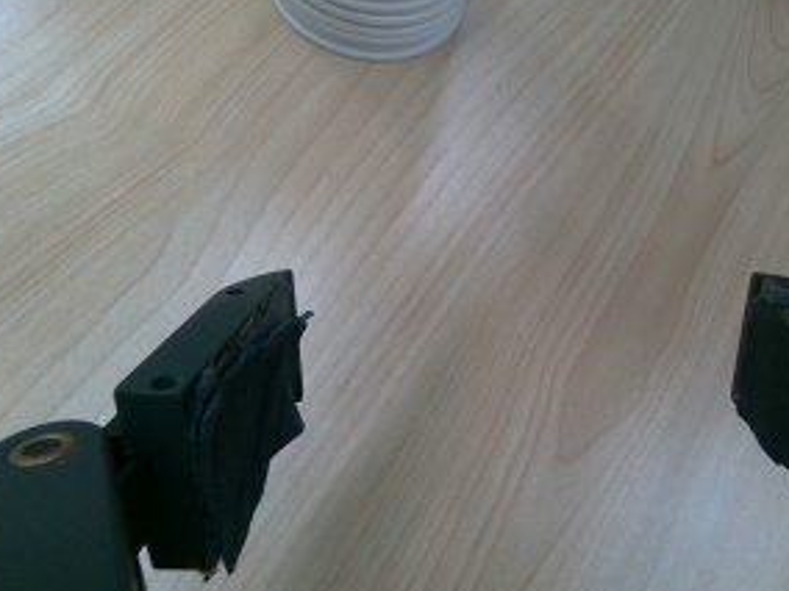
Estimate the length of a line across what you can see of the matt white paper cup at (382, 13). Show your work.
True span ≈ 6.2 cm
Edge pixels: (281, 13), (462, 13)
Apparent span = 462 - 281 = 181 px
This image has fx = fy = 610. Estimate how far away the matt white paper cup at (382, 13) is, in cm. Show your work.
Depth = focal length · true span / apparent span = 610 · 6.2 / 181 = 20.9 cm
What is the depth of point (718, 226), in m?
0.21
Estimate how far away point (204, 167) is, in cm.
18.4
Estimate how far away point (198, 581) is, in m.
0.14
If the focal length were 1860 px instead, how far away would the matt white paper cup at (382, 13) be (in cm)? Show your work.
Depth = focal length · true span / apparent span = 1860 · 6.2 / 181 = 63.7 cm
